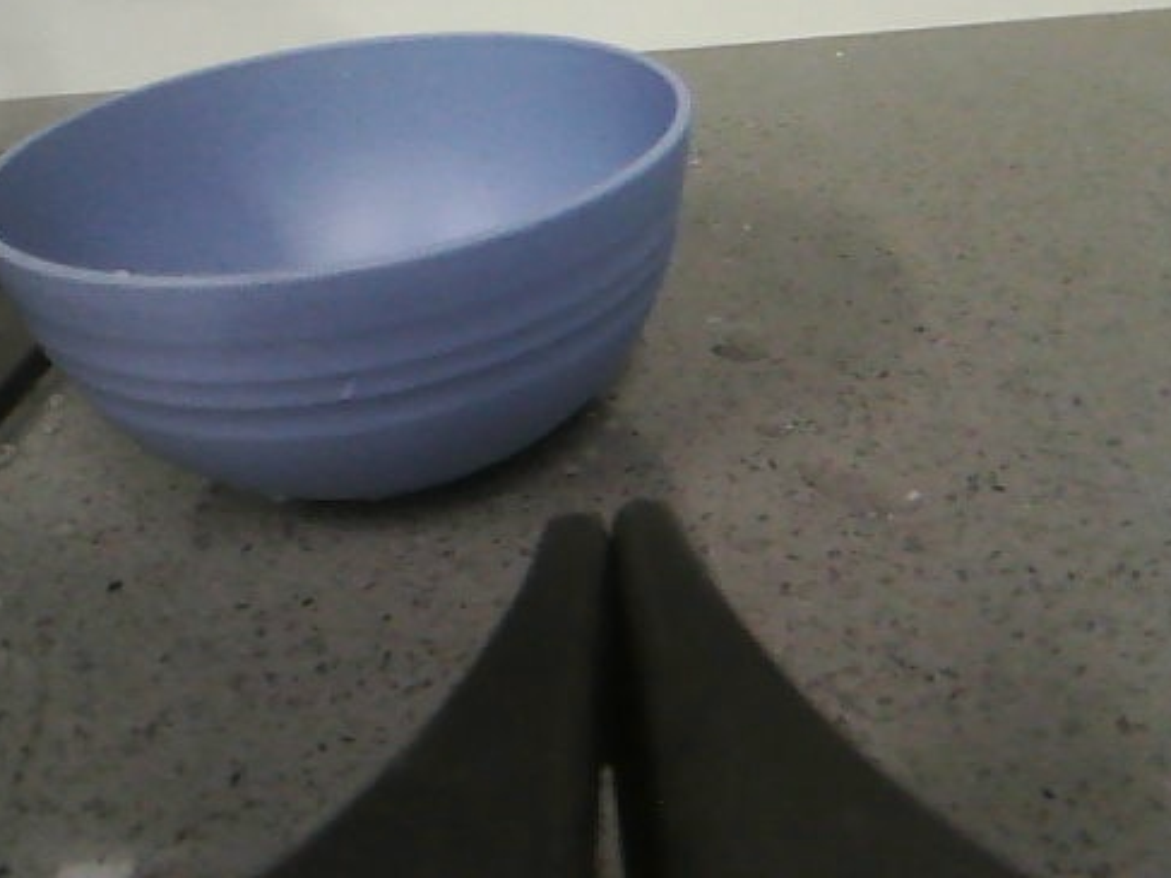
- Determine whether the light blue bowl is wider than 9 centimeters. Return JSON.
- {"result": true}
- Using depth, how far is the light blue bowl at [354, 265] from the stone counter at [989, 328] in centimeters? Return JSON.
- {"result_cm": 17.4}
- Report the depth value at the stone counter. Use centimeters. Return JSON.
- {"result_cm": 29.6}
